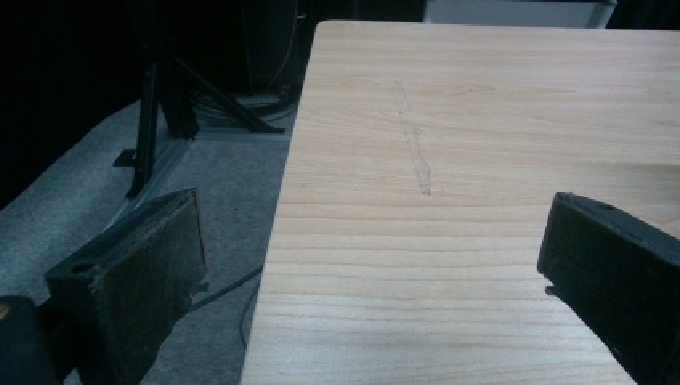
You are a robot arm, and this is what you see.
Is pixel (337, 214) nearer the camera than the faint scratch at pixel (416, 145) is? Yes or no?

Yes

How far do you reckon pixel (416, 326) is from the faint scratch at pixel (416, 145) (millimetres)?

142 mm

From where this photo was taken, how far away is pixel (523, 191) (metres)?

0.229 m

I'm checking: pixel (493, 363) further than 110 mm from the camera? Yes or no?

Yes

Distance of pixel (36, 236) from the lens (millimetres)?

989 mm

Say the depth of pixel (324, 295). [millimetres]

175 mm

